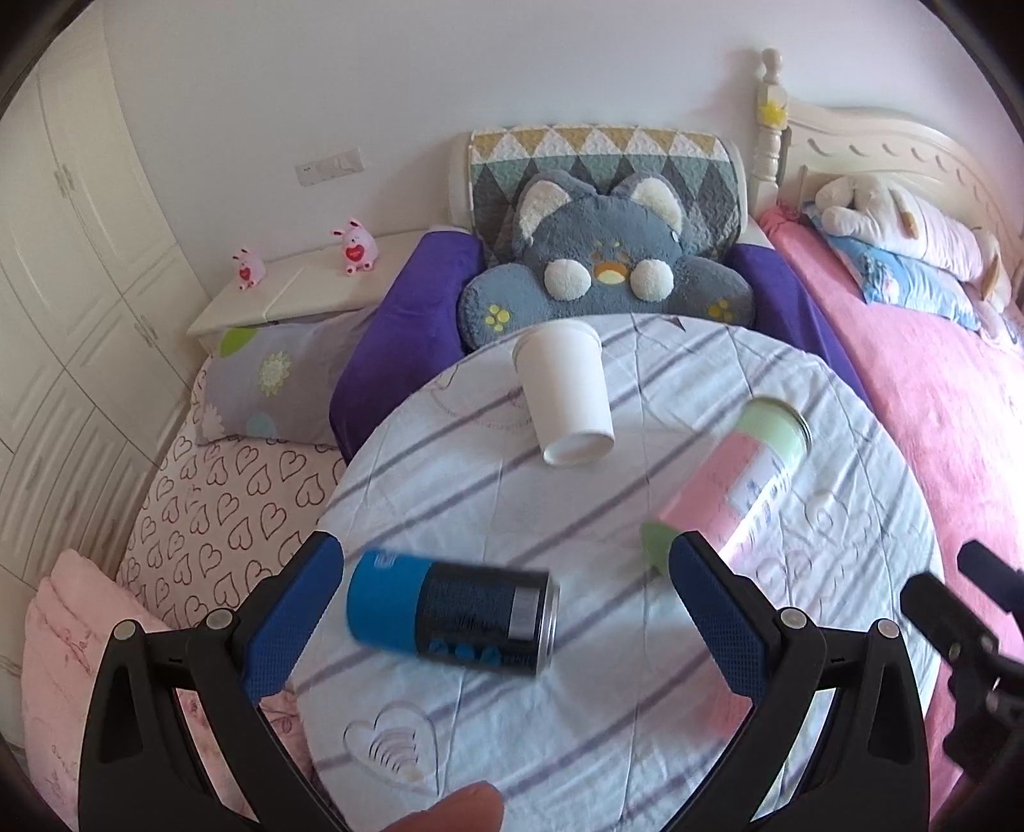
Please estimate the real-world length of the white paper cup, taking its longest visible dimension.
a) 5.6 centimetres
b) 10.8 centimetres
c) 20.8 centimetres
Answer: b)
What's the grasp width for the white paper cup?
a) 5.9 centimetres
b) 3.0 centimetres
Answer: a)
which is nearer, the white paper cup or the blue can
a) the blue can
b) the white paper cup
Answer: a)
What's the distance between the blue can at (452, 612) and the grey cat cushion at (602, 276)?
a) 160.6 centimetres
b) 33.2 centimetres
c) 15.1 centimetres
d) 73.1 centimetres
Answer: d)
